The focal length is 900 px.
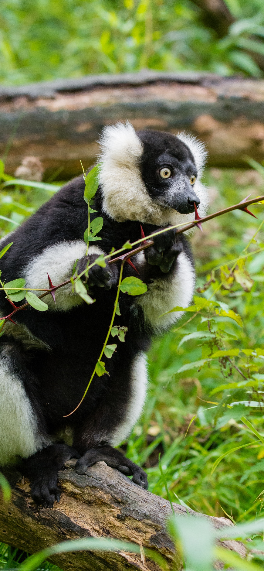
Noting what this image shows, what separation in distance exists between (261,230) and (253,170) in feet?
6.64

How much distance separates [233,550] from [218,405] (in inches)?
70.6

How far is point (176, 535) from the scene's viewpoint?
3498mm

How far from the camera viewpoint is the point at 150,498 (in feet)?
17.8

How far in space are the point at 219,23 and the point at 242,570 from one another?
2022cm

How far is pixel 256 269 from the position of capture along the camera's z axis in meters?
9.36

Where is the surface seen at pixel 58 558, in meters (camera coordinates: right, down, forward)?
(-0.42, 1.55, 5.15)

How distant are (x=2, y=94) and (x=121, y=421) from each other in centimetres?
698

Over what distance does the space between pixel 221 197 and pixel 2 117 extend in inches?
244

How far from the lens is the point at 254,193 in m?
17.1

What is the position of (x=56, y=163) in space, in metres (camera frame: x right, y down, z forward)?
(-1.05, -1.70, 12.59)

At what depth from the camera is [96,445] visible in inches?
268

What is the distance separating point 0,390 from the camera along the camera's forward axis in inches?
231

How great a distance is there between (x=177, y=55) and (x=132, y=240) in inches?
635

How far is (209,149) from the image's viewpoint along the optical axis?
13.4m

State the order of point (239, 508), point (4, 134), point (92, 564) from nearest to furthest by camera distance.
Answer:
1. point (92, 564)
2. point (239, 508)
3. point (4, 134)

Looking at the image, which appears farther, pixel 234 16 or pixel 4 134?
pixel 234 16

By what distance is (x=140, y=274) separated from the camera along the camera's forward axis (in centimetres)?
639

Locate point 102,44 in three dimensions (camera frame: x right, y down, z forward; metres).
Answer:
(-0.55, -4.42, 16.56)

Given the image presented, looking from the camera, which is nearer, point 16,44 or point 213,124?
point 213,124

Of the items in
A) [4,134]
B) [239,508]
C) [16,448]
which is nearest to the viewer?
[16,448]

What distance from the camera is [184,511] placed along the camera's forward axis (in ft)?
17.2

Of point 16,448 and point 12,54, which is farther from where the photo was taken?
point 12,54
